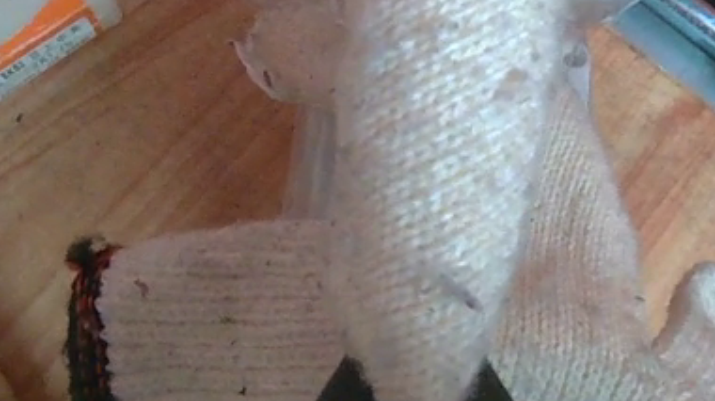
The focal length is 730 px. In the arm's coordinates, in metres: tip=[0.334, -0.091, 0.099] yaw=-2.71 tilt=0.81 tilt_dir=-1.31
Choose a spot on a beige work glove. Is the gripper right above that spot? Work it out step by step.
Beige work glove: at (475, 243)
Spot straight below the gripper: (418, 380)
Error right in the picture: about 0.002 m
Error up in the picture: about 0.014 m
Picture right, in the arm's axes = (cos(yaw), sin(yaw)) = (cos(-2.71), sin(-2.71)) = (-0.908, -0.418)
Picture up, in the arm's axes = (-sin(yaw), cos(yaw)) = (0.418, -0.908)
Move = error right * picture right + error up * picture up = 0.002 * (-0.908, -0.418) + 0.014 * (0.418, -0.908) = (0.004, -0.014) m
New position = tip + move = (0.334, -0.091) + (0.004, -0.014) = (0.338, -0.105) m
Distance to move = sqrt(0.004^2 + (-0.014)^2) = 0.015 m
Lined up (within 0.02 m)? 0.015 < 0.02, so yes
